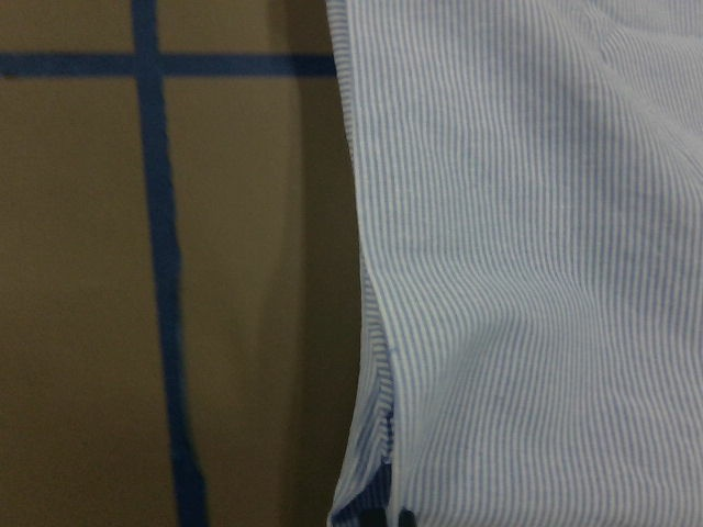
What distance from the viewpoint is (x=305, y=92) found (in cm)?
20.8

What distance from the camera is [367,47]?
0.649ft

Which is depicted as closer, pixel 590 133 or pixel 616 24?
pixel 590 133

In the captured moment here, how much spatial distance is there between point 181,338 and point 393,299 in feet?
0.25

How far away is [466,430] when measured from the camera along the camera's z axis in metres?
0.17

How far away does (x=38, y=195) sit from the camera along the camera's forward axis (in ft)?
0.59

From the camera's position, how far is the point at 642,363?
19.6 centimetres

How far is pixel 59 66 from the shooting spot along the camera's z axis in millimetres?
191

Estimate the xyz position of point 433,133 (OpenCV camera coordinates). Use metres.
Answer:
(0.031, -0.051, 0.196)

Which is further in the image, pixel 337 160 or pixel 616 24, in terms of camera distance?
pixel 616 24

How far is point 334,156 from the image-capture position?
204 millimetres

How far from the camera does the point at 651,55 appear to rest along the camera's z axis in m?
0.23

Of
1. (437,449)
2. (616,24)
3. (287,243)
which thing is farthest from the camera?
(616,24)

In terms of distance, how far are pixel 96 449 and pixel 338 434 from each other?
8.0 cm

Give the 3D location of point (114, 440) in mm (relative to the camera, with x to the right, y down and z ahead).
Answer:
(-78, 58, 168)

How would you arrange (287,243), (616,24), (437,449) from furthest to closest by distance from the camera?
(616,24), (287,243), (437,449)

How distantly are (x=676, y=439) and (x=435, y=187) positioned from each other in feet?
0.42

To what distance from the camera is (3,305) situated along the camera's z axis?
170 millimetres

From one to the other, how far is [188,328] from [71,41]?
11.9 cm

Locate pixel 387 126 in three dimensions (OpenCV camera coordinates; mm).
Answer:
(13, -53, 193)

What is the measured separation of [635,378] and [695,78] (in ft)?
0.48

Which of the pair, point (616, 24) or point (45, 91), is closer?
point (45, 91)

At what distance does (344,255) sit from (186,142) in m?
0.07
